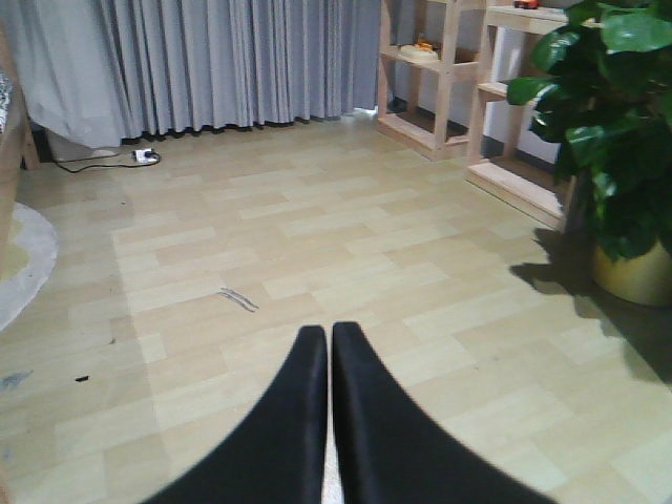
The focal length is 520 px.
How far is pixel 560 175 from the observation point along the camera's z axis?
1703 mm

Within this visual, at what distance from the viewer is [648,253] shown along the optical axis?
5.197 ft

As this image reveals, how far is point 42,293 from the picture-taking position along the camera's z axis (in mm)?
1713

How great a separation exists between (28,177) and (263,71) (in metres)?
1.402

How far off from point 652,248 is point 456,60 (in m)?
1.593

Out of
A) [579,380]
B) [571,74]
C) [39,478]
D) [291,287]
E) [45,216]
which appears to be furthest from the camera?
[45,216]

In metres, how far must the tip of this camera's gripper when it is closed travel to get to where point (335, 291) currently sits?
1.632

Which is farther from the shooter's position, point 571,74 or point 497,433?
point 571,74

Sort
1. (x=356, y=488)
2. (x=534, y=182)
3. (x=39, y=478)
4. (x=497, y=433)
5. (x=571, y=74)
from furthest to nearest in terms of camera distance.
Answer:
(x=534, y=182) > (x=571, y=74) > (x=497, y=433) > (x=39, y=478) > (x=356, y=488)

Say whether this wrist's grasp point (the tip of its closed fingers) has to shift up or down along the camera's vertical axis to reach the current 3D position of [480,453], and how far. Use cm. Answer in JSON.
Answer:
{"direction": "down", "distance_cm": 48.0}

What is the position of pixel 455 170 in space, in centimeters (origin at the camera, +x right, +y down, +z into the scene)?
(66.7, -30.1, 270.1)

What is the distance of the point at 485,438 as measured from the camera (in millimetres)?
1228

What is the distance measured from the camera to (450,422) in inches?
49.98

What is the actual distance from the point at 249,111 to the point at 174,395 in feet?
7.166

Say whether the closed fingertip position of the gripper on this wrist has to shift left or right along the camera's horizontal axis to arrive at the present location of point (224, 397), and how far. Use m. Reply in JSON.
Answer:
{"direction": "left", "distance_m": 0.258}

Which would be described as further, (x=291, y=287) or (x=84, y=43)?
(x=84, y=43)

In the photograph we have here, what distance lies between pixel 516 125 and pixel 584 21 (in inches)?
45.13

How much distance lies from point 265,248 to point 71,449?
0.973 m

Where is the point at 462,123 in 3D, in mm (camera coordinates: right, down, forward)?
(780, -603, 2992)

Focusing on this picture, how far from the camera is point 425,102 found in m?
3.294

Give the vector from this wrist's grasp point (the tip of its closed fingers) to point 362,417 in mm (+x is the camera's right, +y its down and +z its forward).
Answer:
(5, -1, -41)

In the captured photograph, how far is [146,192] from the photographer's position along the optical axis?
2.428 metres

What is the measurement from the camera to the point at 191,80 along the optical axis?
2.985 m

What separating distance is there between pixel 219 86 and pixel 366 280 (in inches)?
71.09

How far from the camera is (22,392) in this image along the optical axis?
52.36 inches

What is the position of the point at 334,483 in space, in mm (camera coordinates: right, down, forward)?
(17, 536, 1103)

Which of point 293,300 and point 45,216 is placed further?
point 45,216
